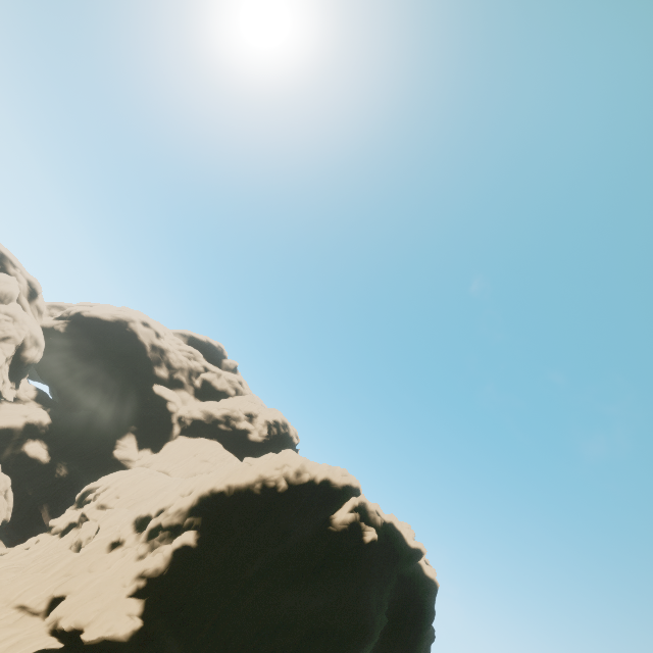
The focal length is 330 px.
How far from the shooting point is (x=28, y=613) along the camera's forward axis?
901 inches

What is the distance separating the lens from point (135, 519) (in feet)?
105

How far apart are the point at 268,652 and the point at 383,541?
12800mm

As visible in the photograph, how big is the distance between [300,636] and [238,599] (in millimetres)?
6021

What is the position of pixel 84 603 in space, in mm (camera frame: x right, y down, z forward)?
(-16931, 19355, 22812)

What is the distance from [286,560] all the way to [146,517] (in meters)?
14.6

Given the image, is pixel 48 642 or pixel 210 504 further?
pixel 210 504

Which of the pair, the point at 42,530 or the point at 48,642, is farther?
the point at 42,530

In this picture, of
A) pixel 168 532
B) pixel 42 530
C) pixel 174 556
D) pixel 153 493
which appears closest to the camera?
pixel 174 556

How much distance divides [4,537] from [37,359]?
35999 millimetres

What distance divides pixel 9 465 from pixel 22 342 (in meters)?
29.4

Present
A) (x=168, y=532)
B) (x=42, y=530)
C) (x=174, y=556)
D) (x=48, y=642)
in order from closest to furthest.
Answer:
(x=48, y=642) → (x=174, y=556) → (x=168, y=532) → (x=42, y=530)

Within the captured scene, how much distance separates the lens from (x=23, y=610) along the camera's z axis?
75.3 feet

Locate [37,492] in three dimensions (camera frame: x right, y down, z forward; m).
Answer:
(-65.67, 37.64, 74.12)

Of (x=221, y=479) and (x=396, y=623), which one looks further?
(x=396, y=623)

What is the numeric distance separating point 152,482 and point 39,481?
175 feet

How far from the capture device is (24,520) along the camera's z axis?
72000 millimetres

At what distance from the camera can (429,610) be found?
122ft

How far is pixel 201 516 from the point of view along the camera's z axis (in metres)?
27.6

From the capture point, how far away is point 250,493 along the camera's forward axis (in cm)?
2955

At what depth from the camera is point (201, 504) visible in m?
28.5

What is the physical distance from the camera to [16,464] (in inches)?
2918

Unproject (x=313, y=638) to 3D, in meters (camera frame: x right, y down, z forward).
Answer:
(-1.05, 25.60, 26.81)
